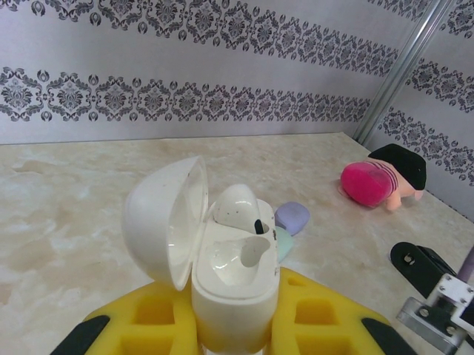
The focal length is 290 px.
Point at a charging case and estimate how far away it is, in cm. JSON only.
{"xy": [175, 239], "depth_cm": 6.9}
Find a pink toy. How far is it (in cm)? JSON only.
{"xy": [390, 175], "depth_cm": 51.3}
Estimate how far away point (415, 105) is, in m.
0.75
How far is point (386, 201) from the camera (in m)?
0.53
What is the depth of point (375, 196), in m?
0.50
